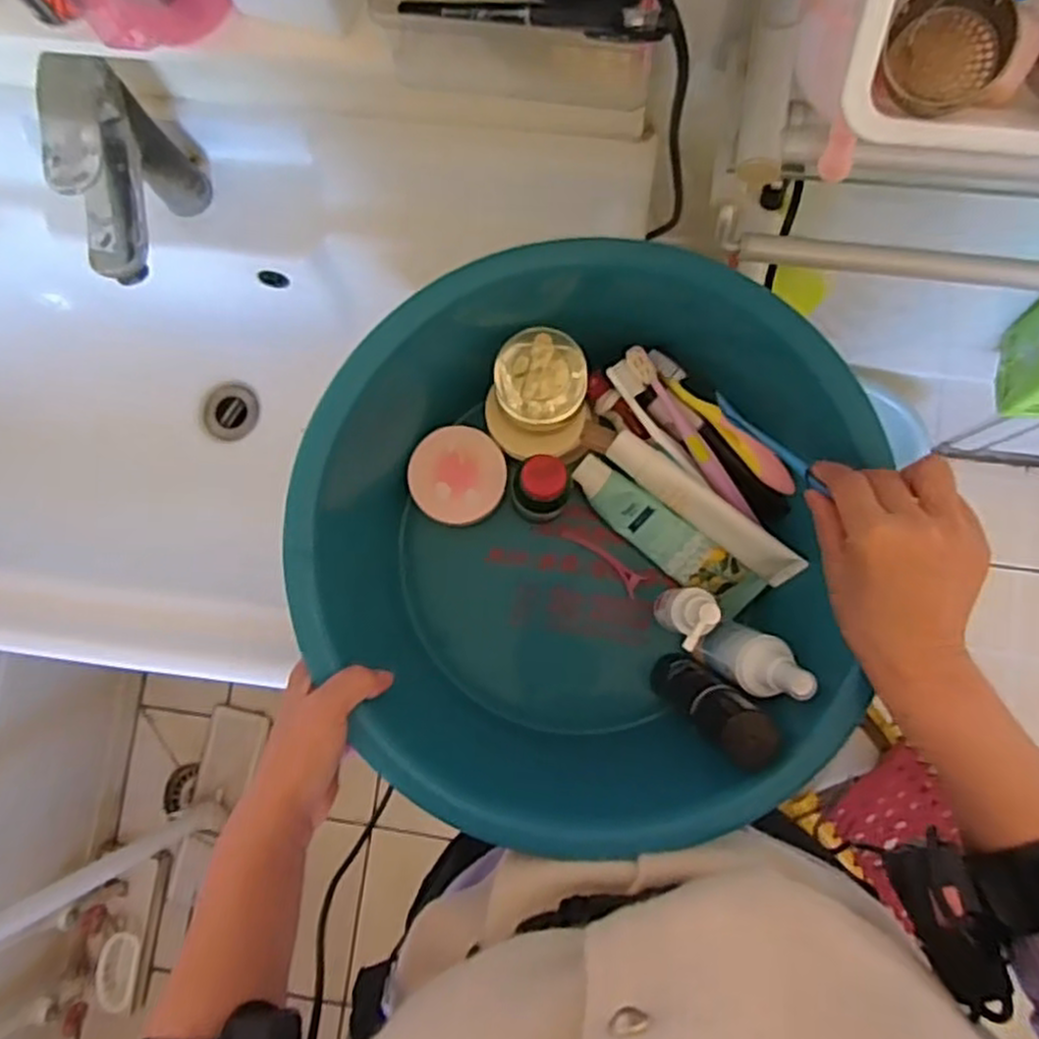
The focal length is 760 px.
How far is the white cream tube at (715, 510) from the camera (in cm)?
54.7
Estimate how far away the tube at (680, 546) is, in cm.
57.4
